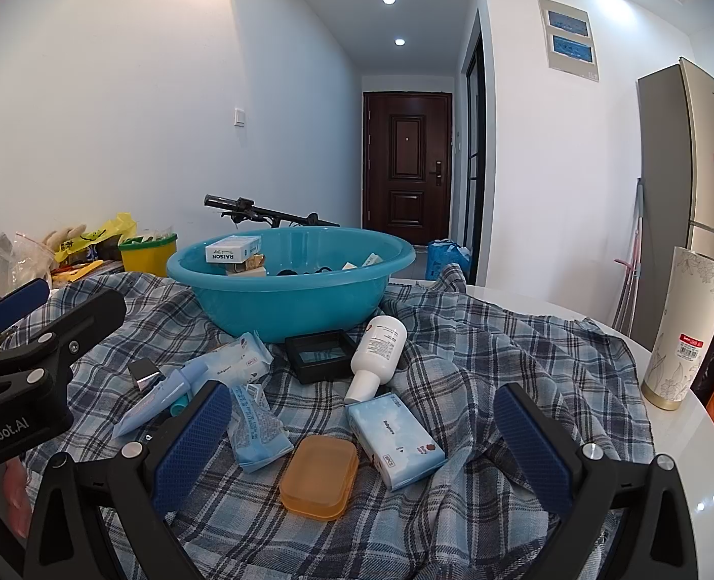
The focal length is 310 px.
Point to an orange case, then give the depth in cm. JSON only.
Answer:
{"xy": [319, 476], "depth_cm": 16.6}

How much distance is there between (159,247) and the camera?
1.881ft

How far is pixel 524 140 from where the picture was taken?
4.168ft

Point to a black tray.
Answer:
[323, 354]

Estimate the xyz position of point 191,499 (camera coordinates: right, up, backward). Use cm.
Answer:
(-11.0, -13.7, -14.9)

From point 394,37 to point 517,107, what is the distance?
2.014 meters

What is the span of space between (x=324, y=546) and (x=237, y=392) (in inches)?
5.12

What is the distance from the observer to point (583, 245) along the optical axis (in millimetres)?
1360

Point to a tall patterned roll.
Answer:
(686, 330)

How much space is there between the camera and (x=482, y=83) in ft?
6.498

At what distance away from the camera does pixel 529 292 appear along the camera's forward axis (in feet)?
5.024

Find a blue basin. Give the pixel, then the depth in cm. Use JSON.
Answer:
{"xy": [290, 288], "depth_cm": 27.7}

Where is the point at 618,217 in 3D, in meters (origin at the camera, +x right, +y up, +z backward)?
(1.443, 0.408, -1.241)

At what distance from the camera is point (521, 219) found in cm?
141.4

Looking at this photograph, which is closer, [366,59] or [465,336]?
[465,336]

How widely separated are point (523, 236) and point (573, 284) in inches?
16.85

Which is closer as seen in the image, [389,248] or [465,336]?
[465,336]

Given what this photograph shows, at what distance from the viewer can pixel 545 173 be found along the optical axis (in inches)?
51.12

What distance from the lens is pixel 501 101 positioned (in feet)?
4.040

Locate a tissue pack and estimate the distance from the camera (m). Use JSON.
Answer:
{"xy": [394, 435], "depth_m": 0.194}

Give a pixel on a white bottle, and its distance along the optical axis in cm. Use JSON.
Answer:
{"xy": [379, 354], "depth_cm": 26.1}

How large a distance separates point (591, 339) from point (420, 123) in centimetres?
406.0
